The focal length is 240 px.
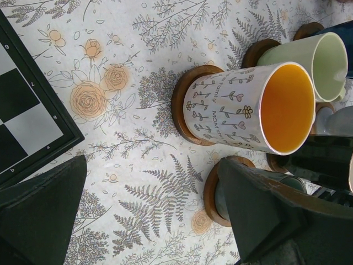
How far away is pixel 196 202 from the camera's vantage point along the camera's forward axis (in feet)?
1.135

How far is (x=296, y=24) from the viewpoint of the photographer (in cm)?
43.5

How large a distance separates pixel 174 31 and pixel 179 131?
128mm

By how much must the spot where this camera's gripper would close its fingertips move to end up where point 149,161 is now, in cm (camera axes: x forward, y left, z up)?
(15.0, 2.0, -1.6)

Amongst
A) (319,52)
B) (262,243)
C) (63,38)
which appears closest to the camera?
(262,243)

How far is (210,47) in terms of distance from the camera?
0.336 meters

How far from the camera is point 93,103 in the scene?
25.4 cm

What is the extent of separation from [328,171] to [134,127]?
0.925ft

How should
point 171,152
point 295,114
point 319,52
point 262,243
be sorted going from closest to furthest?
point 262,243 < point 295,114 < point 171,152 < point 319,52

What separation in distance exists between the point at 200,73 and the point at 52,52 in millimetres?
177

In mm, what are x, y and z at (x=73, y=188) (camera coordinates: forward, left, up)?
(121, 55, -29)

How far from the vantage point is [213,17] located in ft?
1.096

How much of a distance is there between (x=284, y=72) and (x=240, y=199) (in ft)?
0.545

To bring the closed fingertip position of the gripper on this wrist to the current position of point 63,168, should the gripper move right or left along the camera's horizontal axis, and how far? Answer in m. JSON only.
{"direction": "left", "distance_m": 0.041}

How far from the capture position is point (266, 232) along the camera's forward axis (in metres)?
0.093

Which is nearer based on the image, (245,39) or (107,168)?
(107,168)

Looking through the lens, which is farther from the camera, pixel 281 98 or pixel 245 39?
pixel 245 39

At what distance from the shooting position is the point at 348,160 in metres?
0.329

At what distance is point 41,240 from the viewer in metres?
0.087

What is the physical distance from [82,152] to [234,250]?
30.4 centimetres

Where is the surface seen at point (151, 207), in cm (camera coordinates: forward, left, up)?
(30.6, 3.3, -9.7)

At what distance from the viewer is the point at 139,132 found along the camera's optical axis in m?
0.288

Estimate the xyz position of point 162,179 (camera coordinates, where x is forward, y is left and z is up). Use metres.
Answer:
(0.312, 0.019, -0.061)

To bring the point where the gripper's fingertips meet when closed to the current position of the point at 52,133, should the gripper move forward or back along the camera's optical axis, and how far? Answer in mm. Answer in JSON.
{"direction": "forward", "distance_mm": 67}

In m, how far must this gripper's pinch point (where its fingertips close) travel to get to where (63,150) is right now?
0.119

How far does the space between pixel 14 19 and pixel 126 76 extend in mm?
120
